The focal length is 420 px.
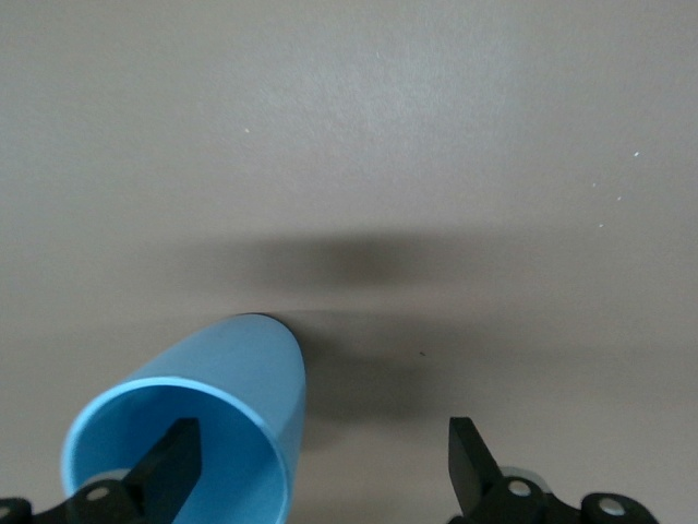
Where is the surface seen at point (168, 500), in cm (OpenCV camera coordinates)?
(-5.5, 6.9, 12.4)

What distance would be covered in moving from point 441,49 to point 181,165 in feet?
0.487

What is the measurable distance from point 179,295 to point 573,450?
0.263m

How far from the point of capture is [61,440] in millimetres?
278

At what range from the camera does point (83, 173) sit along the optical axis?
0.232 meters

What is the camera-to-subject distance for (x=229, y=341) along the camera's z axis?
0.627 ft

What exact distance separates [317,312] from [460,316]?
0.083m

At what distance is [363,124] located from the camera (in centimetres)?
22.1

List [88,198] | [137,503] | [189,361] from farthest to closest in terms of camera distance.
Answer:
1. [88,198]
2. [189,361]
3. [137,503]

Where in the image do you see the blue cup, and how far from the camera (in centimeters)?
(235,382), 15.2 centimeters

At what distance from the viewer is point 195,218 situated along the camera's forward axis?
9.31 inches

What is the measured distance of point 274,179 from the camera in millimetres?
230

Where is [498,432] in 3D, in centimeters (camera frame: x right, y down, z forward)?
(9.3, 10.5, 26.6)

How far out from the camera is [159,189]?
0.764ft

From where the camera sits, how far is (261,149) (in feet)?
0.740

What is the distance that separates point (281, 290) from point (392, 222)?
0.245ft

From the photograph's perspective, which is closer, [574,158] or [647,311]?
[574,158]

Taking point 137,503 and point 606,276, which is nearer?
point 137,503
